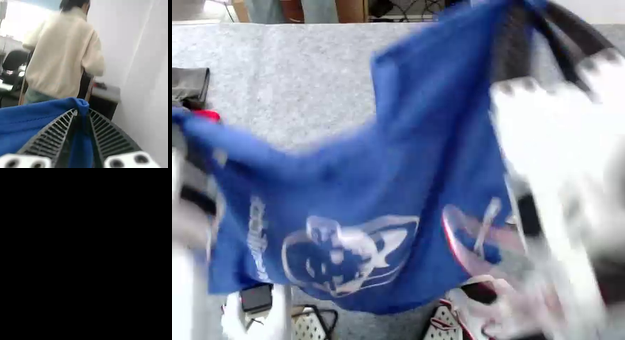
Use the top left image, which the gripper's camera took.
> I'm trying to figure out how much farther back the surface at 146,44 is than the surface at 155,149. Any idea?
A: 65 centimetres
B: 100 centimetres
A: 65 centimetres
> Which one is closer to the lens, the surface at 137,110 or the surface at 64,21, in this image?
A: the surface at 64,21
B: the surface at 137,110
A: the surface at 64,21
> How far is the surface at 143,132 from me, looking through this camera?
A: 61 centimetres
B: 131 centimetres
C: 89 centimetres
B: 131 centimetres
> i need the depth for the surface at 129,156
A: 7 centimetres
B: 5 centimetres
A: 7 centimetres
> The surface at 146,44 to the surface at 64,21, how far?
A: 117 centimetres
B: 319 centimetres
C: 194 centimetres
A: 117 centimetres
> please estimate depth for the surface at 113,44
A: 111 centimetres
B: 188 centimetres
B: 188 centimetres
